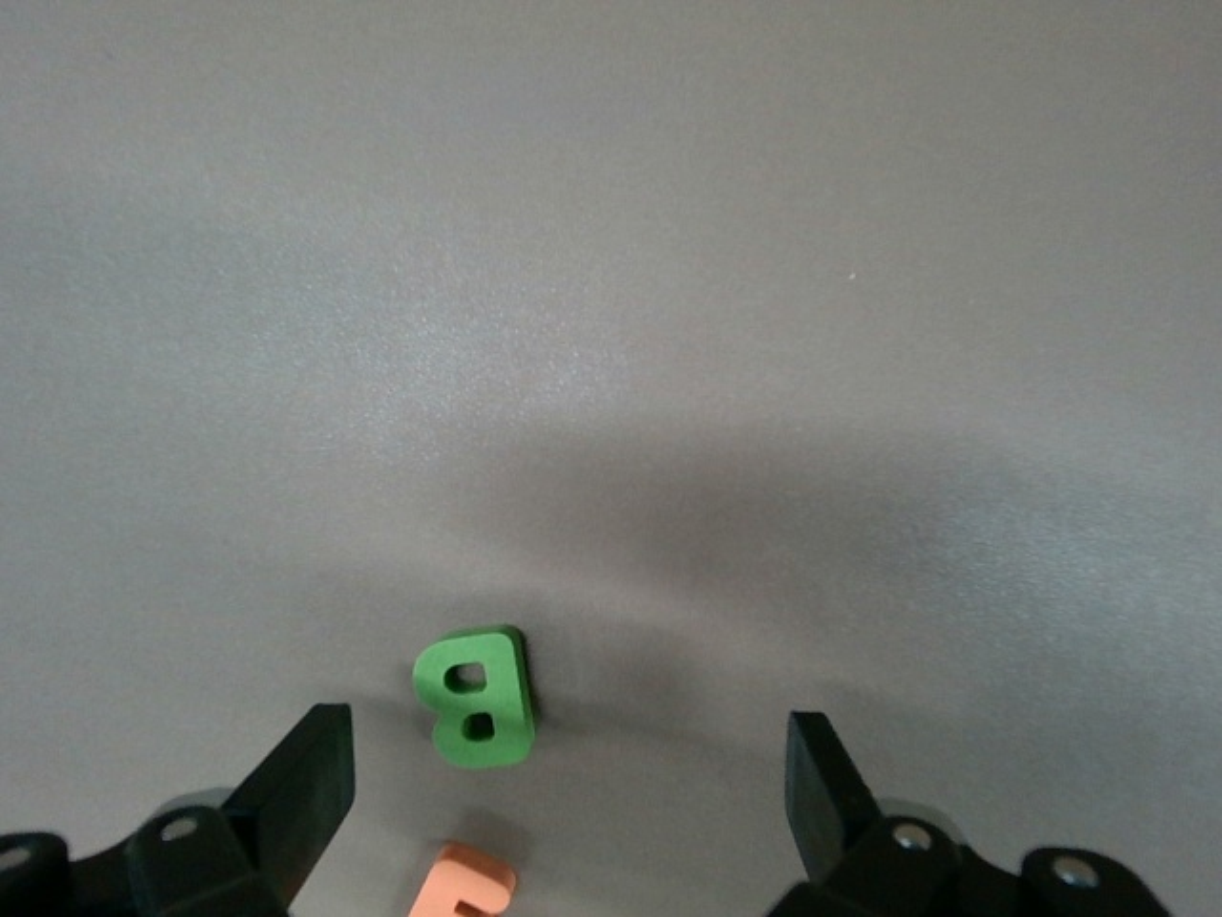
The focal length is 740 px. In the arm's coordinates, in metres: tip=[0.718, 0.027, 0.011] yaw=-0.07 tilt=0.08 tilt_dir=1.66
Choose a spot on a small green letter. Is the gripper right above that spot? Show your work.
Small green letter: at (468, 677)
Spot straight below the gripper: (575, 723)
Offset right in the picture ≈ -0.025 m
Offset up in the picture ≈ 0.012 m
Picture right, in the arm's axes = (cos(yaw), sin(yaw)) = (cos(-0.07), sin(-0.07)) = (0.998, -0.070)
Picture up, in the arm's axes = (-sin(yaw), cos(yaw)) = (0.070, 0.998)
Move = offset right * picture right + offset up * picture up = -0.025 * (0.998, -0.070) + 0.012 * (0.070, 0.998) = (-0.024, 0.014) m
Target = tip + move = (0.718, 0.027) + (-0.024, 0.014) = (0.694, 0.041) m
Length of the move = sqrt((-0.024)^2 + 0.014^2) = 0.028 m
Lined up (within 0.02 m)? 0.028 >= 0.02, so no
